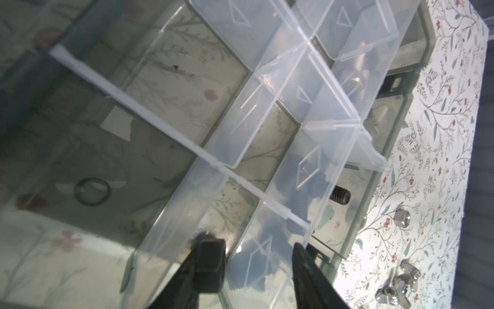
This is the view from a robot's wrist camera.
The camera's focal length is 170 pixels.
Input: In a horizontally flipped copy of this photo, is the silver nut at pixel column 402, row 215 to the left or right of the black hex nut at pixel column 204, row 284?
Output: left
Input: If the silver nut at pixel column 402, row 215 were dragged vertically to the bottom of the photo, would the bottom-right quarter contain it?
Output: yes
Input: Advising a photographer using on-camera flash on two matching objects: which risks being underexposed, the black hex nut at pixel column 204, row 284 or the silver nut at pixel column 402, row 215?
Output: the silver nut
